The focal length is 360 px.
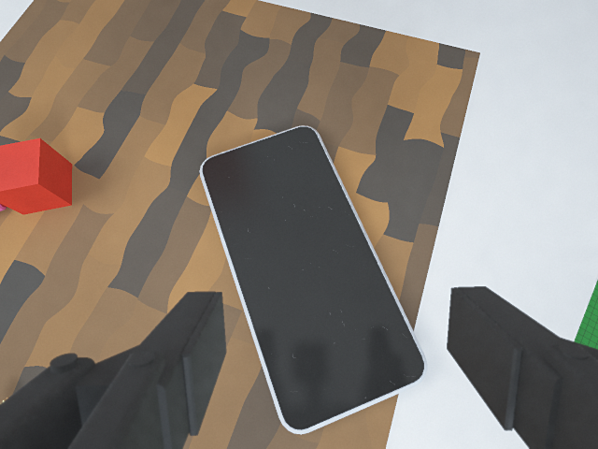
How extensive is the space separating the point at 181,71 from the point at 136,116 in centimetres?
4.4

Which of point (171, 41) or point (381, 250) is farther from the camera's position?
point (171, 41)

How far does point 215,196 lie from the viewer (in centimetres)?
20.6

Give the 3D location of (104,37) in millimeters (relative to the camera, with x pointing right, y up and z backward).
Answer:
(-139, 133, -260)

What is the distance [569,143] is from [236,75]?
214 mm

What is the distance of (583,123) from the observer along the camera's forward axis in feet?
0.740

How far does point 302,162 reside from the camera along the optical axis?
21.2cm

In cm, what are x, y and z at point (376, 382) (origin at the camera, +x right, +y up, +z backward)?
(3.6, -7.4, -17.1)

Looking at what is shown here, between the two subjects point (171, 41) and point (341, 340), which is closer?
point (341, 340)

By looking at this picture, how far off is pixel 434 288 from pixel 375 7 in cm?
20.5

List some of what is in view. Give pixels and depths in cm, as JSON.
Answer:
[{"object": "block", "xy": [34, 177], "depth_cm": 19.0}, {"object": "phone", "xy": [309, 281], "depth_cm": 18.8}]

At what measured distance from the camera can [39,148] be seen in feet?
0.644

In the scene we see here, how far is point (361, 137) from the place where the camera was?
226 mm

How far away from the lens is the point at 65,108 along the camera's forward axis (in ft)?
0.786

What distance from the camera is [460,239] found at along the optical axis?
202mm

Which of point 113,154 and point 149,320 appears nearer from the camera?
point 149,320

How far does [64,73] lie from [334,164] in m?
0.197

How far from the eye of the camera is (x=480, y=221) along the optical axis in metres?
0.206
